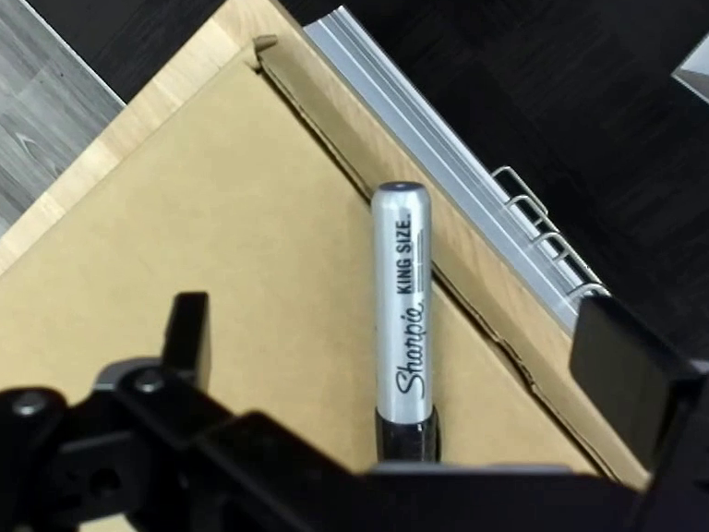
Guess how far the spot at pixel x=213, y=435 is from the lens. Around 9.2 cm.
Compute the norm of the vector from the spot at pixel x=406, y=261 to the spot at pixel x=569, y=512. I get 15.5 cm.
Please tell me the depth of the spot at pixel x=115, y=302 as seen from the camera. About 26.8 cm.
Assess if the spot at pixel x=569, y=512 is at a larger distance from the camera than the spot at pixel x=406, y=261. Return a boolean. False
